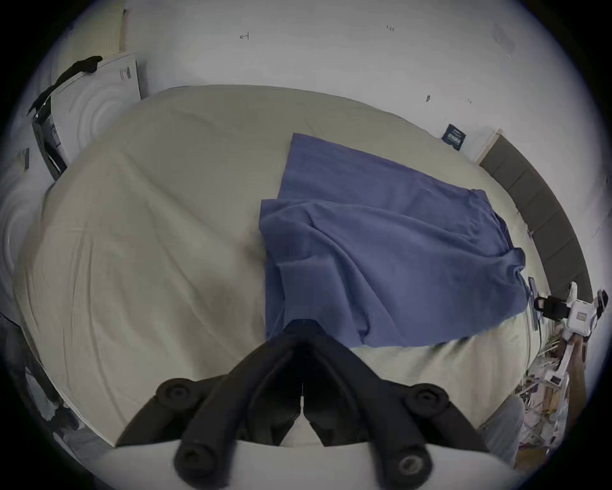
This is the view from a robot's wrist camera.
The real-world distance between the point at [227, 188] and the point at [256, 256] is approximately 10.3 centimeters.
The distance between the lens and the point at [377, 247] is 19.0 centimeters.
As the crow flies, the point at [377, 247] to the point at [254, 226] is 13.5 centimeters.
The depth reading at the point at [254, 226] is 18.2 centimeters.
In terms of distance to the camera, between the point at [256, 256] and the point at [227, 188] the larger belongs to the point at [227, 188].
